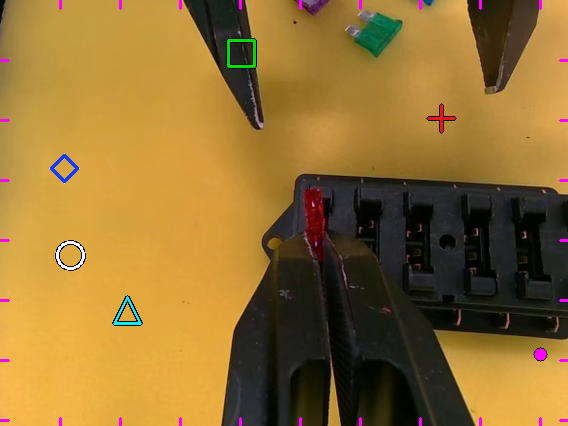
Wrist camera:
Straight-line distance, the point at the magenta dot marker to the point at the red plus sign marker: 82 millimetres.
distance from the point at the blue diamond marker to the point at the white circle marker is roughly 34 millimetres
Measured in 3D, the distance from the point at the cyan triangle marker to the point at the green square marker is 91 millimetres.
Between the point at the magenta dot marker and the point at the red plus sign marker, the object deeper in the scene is the point at the red plus sign marker.
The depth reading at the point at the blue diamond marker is 142 millimetres.
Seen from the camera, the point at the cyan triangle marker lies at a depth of 127 millimetres.
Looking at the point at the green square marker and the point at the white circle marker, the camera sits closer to the point at the green square marker.
